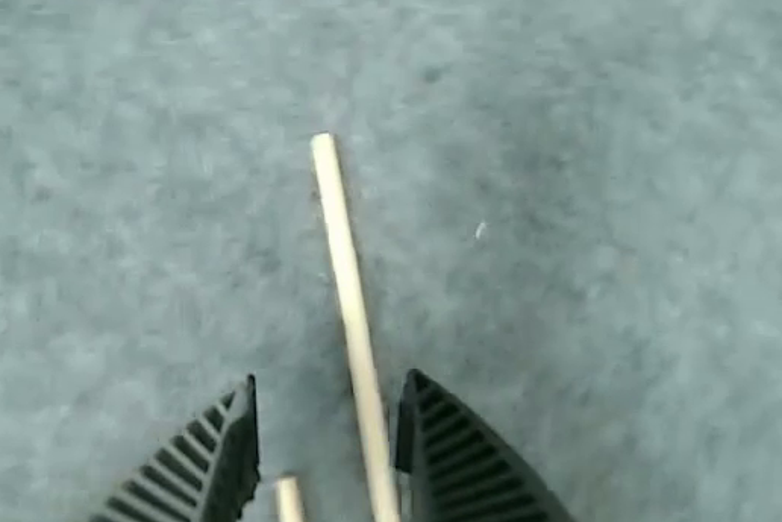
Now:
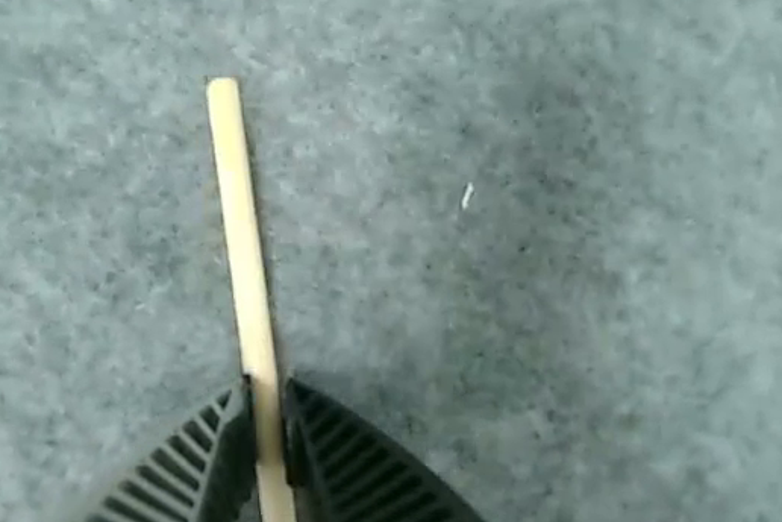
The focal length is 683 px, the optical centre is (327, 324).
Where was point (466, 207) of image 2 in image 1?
[478, 237]
